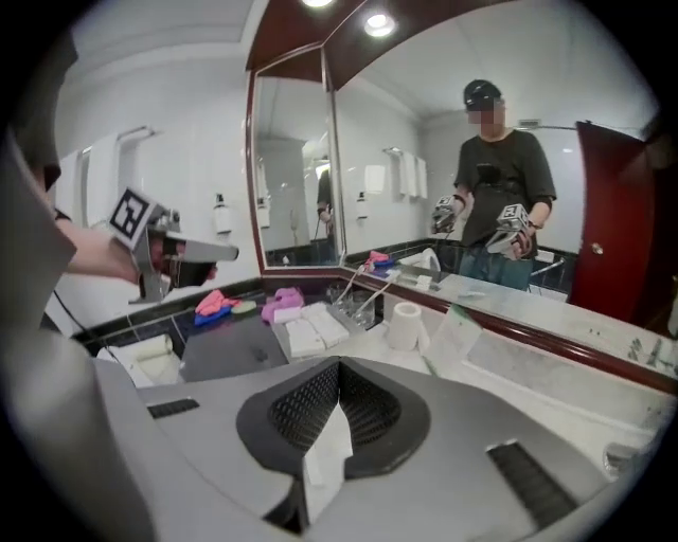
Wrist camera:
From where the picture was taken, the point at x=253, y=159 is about 56.9 centimeters away.
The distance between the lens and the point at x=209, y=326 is 49.2 centimeters.
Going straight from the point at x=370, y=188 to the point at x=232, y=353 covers 114.9 centimeters.
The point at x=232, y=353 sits 37.2 centimeters from the camera.
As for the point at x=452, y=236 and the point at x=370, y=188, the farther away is the point at x=452, y=236.
